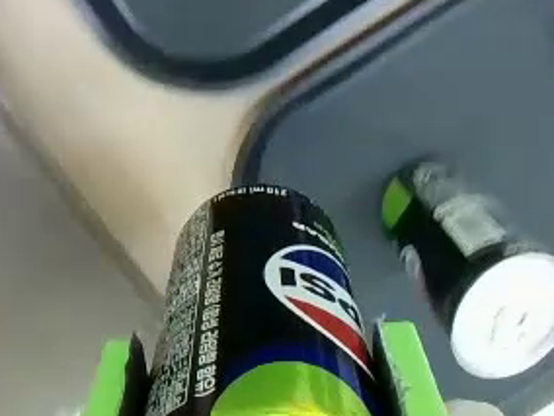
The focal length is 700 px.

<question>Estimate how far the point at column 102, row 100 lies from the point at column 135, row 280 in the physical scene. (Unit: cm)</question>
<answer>9.7 cm</answer>
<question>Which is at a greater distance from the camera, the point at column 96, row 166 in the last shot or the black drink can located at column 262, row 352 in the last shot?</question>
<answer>The point at column 96, row 166 in the last shot</answer>
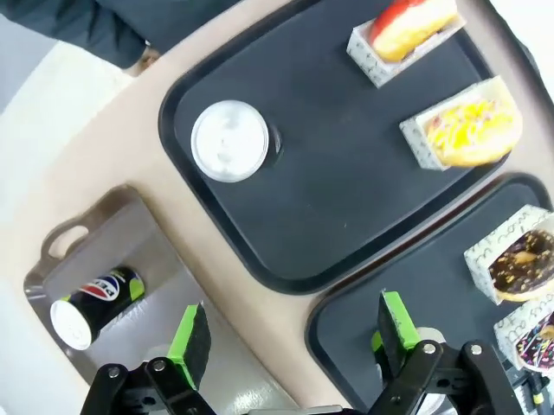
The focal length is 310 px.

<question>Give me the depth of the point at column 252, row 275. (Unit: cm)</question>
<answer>32.3 cm</answer>
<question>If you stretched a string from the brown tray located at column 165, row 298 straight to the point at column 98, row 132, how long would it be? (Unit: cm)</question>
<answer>21.4 cm</answer>
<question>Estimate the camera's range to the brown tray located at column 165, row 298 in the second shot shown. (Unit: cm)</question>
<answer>34.5 cm</answer>
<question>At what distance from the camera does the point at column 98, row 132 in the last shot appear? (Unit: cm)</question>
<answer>31.4 cm</answer>
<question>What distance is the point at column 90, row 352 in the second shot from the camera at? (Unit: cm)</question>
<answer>37.8 cm</answer>
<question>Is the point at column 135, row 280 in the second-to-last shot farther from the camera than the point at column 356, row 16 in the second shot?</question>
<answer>Yes</answer>
